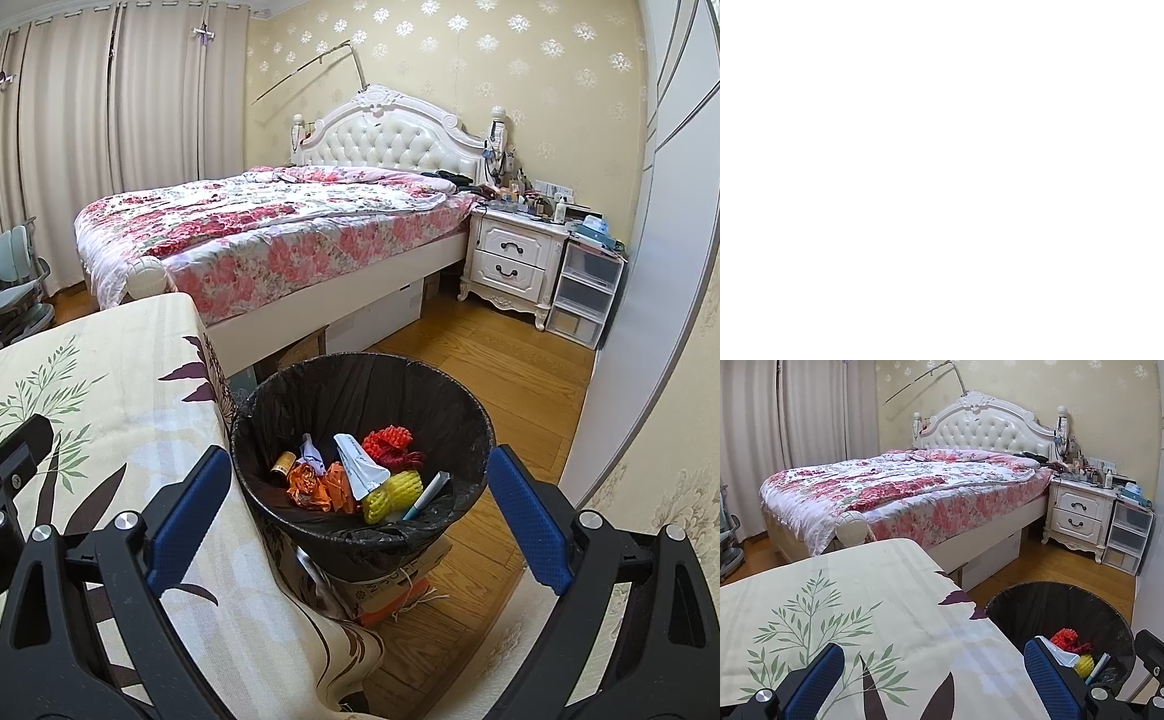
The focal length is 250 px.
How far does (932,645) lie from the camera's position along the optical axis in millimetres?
233

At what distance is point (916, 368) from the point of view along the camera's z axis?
2.643 meters

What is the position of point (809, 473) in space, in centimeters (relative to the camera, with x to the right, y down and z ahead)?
(-110.0, -59.8, 179.5)

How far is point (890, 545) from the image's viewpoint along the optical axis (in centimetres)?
45.5

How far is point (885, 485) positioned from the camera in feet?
2.953

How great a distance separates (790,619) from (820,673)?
23.7cm

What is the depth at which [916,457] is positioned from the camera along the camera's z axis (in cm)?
212.0

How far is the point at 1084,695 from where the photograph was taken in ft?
0.199

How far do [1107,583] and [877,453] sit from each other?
124.63 inches

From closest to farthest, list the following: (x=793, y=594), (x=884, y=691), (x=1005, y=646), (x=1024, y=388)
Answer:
(x=884, y=691) → (x=1005, y=646) → (x=793, y=594) → (x=1024, y=388)

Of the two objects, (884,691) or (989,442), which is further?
(989,442)

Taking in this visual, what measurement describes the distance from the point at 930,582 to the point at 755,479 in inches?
110.64

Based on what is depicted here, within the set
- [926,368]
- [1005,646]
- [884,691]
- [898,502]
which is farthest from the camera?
[926,368]

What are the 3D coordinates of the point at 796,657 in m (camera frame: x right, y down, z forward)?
(-0.154, 0.119, 0.203)

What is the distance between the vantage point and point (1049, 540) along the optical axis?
197.9 centimetres

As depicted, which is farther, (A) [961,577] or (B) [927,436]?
(B) [927,436]

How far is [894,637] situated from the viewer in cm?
24.0

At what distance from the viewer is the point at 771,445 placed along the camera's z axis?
2.125 metres

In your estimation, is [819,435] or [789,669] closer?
[789,669]

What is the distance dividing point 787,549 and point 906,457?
1360 mm

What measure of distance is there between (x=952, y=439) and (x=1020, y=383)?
1.015m

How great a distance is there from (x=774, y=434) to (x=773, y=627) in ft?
9.361

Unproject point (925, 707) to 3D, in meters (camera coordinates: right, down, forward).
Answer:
(-0.012, 0.136, 0.166)
